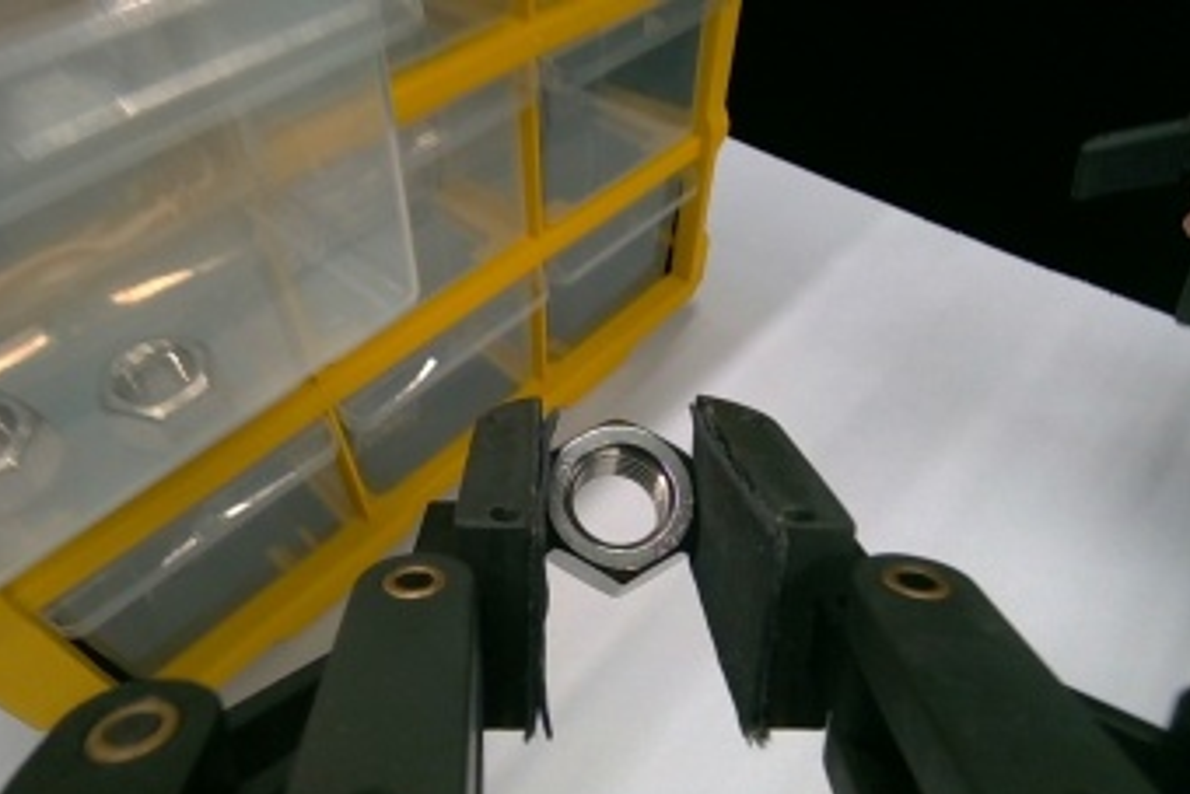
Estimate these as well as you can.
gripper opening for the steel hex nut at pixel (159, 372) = 0.02 meters
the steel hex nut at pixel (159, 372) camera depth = 0.14 meters
